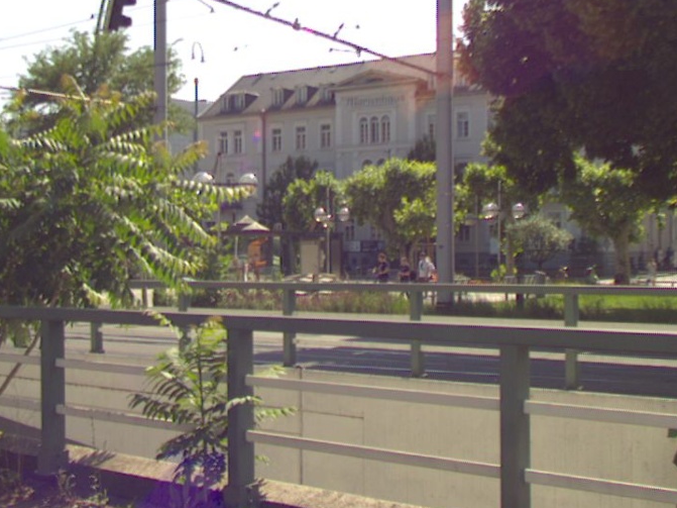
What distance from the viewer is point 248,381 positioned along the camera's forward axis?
35.0 ft

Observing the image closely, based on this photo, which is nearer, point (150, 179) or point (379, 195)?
point (150, 179)

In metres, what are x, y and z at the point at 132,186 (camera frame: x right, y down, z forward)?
(-1.47, -0.46, 7.02)

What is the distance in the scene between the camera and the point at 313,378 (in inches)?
400

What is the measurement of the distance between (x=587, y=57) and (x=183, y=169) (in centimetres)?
1672

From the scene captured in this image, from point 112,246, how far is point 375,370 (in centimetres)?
346

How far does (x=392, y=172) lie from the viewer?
188 ft

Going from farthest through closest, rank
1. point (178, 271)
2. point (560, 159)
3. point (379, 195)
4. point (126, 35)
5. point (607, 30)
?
point (126, 35), point (379, 195), point (560, 159), point (607, 30), point (178, 271)

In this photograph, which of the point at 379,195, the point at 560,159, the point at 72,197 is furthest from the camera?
the point at 379,195

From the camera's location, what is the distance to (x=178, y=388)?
1116 centimetres

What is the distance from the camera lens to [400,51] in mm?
20182

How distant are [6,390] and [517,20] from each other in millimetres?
15942

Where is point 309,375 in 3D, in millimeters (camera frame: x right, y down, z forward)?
(-322, 1184, 10220)

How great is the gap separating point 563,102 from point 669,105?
2.40 meters

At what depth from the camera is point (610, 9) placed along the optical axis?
66.7ft

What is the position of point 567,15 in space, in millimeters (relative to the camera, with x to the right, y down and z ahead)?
(4817, -4996, 22554)

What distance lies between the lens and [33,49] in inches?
2329

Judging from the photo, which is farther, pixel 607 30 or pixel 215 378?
pixel 607 30

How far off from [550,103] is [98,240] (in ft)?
58.8

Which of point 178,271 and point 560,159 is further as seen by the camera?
point 560,159

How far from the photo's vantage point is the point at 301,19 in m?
17.2

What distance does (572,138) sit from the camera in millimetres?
23764

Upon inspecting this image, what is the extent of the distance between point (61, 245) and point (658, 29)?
52.2 feet
